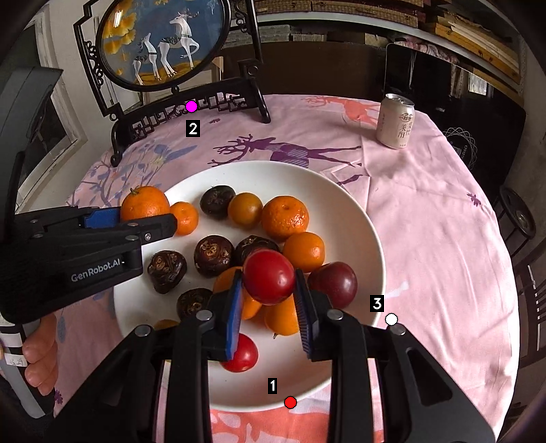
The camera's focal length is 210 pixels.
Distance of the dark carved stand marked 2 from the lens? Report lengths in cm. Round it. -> 41 cm.
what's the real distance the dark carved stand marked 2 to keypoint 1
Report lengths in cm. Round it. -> Just about 53 cm.
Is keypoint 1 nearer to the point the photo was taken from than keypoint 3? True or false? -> True.
